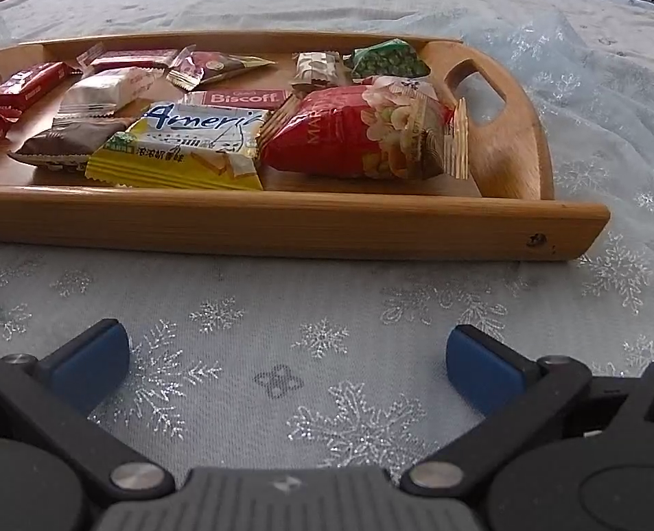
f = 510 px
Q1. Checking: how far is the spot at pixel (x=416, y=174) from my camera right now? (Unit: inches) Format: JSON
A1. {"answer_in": 7.8}

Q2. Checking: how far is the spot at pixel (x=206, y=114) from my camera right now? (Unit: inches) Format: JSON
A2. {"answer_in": 9.1}

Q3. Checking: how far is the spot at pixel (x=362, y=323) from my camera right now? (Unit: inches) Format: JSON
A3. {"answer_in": 6.6}

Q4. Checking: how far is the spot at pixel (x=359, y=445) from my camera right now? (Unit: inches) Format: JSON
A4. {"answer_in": 5.1}

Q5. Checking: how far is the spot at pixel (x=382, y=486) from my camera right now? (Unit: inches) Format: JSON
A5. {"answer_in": 2.3}

